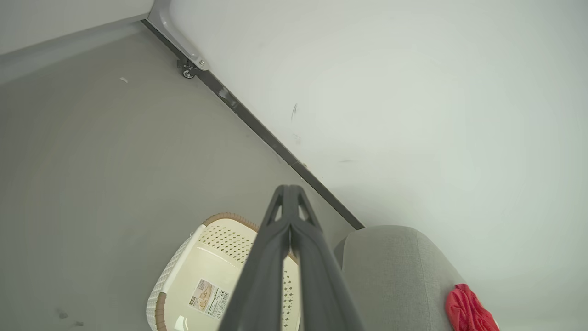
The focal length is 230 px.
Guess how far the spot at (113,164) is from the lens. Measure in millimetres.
489mm
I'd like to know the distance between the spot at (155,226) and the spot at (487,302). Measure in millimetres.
1652mm
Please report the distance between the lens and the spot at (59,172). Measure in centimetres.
41.3cm
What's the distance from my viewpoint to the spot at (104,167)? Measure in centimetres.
47.4cm
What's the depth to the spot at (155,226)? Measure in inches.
19.6in
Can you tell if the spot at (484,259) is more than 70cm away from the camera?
yes
